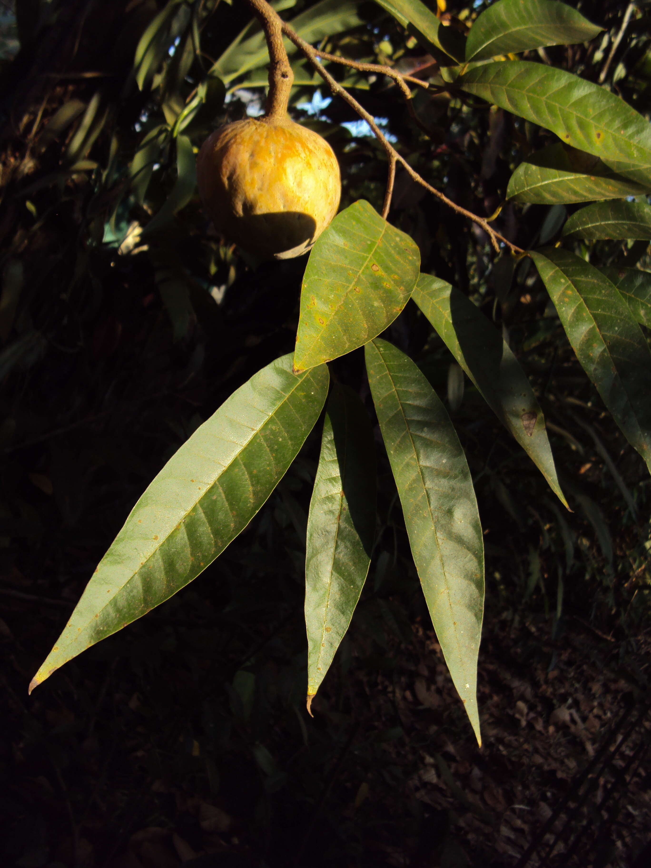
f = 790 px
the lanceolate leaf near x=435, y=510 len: 17 centimetres.
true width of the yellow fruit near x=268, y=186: 7 centimetres.
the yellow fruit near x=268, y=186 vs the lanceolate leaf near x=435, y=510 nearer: The lanceolate leaf.
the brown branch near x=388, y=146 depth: 36 centimetres.
